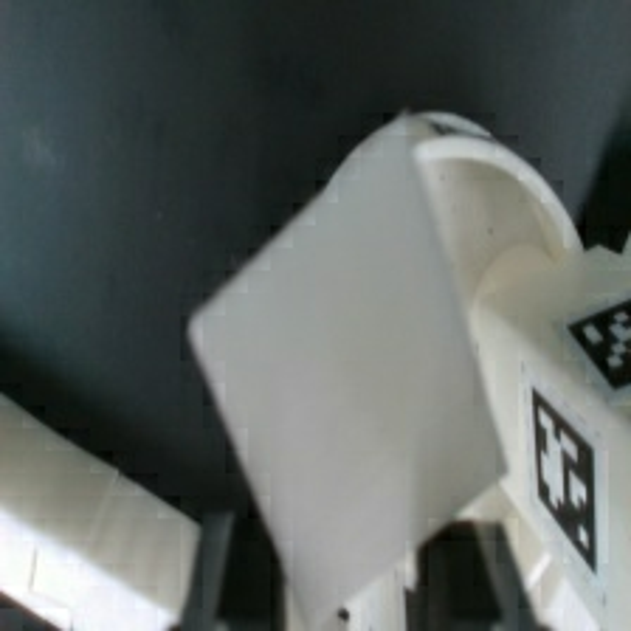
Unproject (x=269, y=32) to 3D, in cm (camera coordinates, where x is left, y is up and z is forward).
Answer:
(1.7, 5.2, 14.7)

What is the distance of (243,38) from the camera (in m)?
0.148

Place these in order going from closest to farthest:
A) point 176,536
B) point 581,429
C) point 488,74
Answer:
point 581,429
point 488,74
point 176,536

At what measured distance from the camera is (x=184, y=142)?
0.155m

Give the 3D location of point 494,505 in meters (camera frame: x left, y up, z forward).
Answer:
(-0.070, -0.044, 0.178)

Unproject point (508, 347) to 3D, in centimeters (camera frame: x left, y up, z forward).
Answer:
(-5.3, -0.6, 12.5)

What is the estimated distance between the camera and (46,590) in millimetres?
158

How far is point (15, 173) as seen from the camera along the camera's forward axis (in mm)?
159

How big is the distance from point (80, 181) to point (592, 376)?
0.529ft

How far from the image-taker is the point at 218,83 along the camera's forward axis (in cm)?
15.1

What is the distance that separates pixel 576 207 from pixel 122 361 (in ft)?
0.560

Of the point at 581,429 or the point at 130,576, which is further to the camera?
the point at 130,576

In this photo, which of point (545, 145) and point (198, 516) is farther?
point (198, 516)

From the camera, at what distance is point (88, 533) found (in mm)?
163

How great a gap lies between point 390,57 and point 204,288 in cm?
8.1

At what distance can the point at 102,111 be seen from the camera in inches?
6.06

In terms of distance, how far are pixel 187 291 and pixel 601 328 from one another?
0.132 metres

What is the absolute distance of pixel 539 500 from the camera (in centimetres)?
12.7

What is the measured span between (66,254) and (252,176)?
72 millimetres

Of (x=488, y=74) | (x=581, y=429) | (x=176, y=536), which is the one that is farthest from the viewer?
(x=176, y=536)

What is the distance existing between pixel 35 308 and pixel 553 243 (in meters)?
0.184

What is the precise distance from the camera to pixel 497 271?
15.1 centimetres
